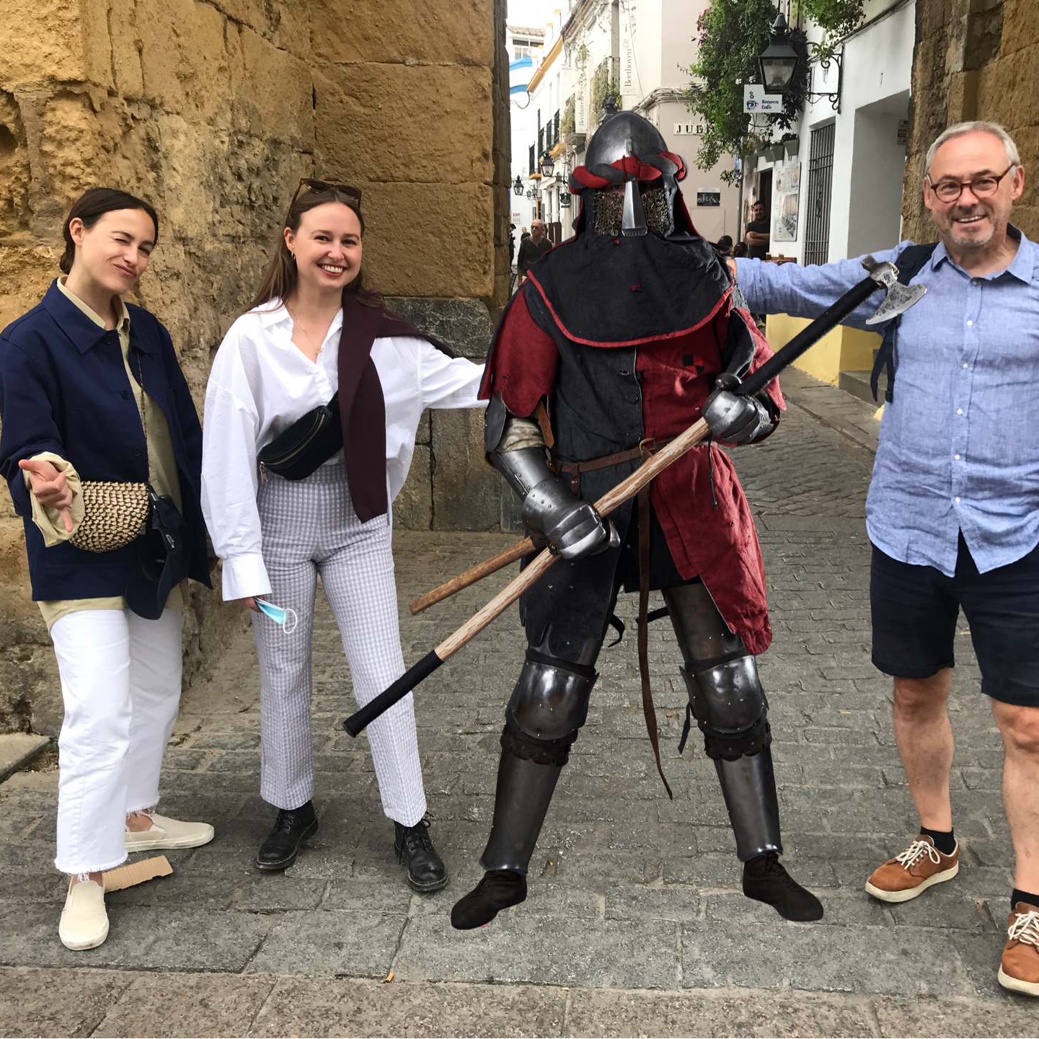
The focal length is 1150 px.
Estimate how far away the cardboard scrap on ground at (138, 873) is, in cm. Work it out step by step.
Edge pixels: (103, 883), (169, 863)
Physical size ~ 18.2 cm
Apparent size = sqrt((169 - 103)**2 + (883 - 863)**2) = 69 px
Distance from the camera = focal length * physical size / apparent size = 1150 * 18.2 / 69 = 303.3 cm
